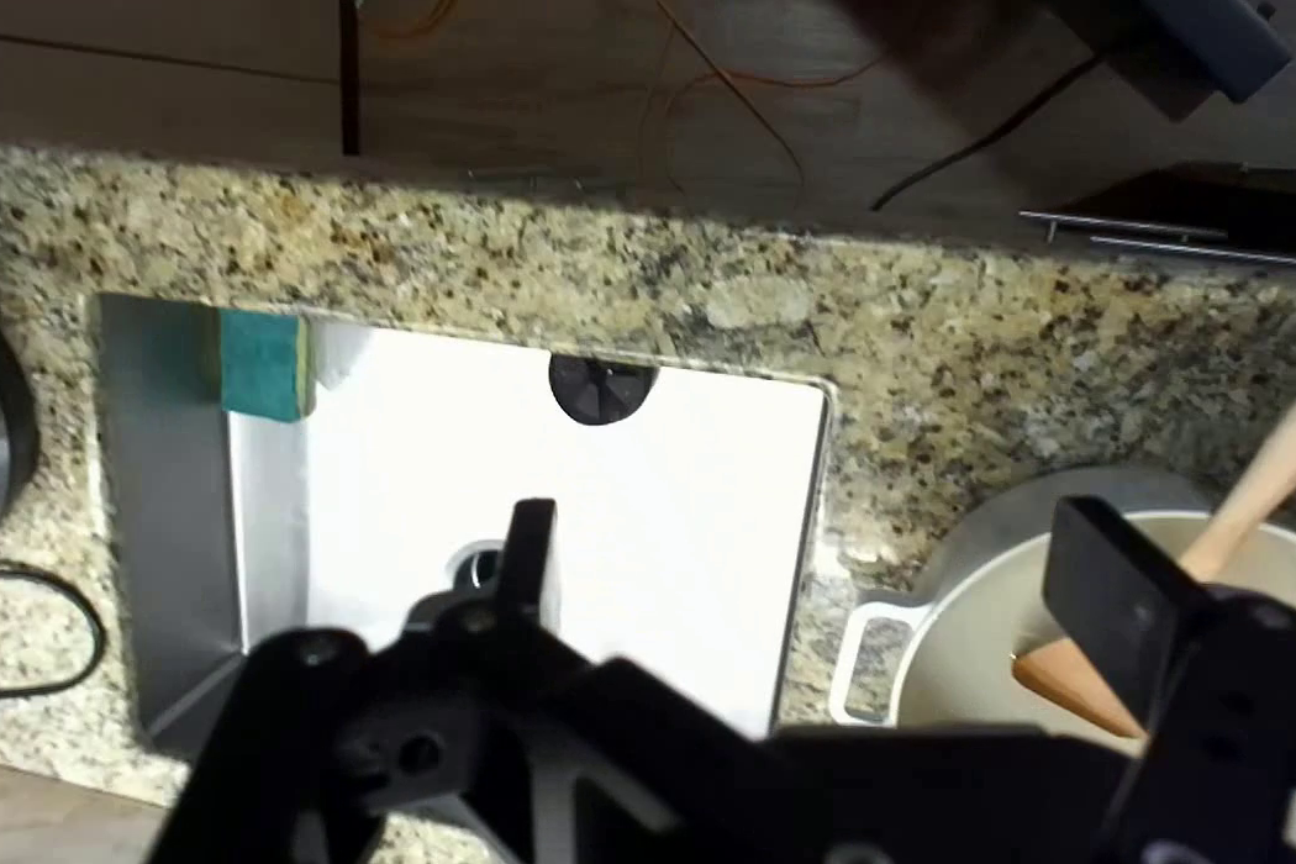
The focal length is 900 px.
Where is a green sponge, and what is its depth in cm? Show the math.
Position in the image: (265, 352)
Edges: (220, 365), (311, 365)
Size in the image = 311 − 220 = 91 px
Physical size ≈ 8.0 cm
Depth = focal length × physical size ÷ size in the image = 900 × 8.0 ÷ 91 = 79.1 cm
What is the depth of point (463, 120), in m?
1.40
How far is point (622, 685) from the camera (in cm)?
9.5
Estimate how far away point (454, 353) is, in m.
0.76
